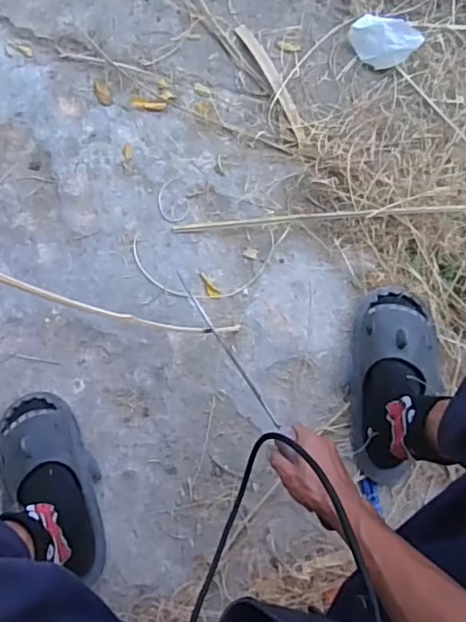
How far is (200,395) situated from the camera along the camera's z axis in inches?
36.87

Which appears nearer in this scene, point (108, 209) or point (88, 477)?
point (88, 477)

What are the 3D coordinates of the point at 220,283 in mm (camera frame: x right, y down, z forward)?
(-23, -49, 986)

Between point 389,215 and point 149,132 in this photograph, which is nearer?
point 389,215

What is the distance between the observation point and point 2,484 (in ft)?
2.917

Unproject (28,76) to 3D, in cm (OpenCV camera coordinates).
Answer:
(-40.5, -46.4, 111.3)

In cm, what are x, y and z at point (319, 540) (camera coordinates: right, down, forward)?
(12.9, 34.6, 89.0)

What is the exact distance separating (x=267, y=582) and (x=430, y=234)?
60.8 centimetres

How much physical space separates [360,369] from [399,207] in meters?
0.276

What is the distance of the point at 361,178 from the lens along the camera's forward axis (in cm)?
101.0

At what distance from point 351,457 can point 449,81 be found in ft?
2.309

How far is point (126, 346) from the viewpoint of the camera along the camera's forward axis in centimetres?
96.4

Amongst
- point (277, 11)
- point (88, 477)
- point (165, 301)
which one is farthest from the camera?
point (277, 11)

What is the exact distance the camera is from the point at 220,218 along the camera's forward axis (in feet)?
3.372

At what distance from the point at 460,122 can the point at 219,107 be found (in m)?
0.439

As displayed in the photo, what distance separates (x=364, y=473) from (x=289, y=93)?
0.678 meters

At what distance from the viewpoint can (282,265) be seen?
0.989 m

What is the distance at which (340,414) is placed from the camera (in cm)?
93.3

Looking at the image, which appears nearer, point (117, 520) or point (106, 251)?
point (117, 520)

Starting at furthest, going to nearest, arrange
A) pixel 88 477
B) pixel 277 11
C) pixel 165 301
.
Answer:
pixel 277 11 → pixel 165 301 → pixel 88 477

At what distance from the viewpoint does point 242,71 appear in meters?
1.086

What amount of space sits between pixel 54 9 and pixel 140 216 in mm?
493

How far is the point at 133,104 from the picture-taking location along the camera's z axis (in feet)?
3.547
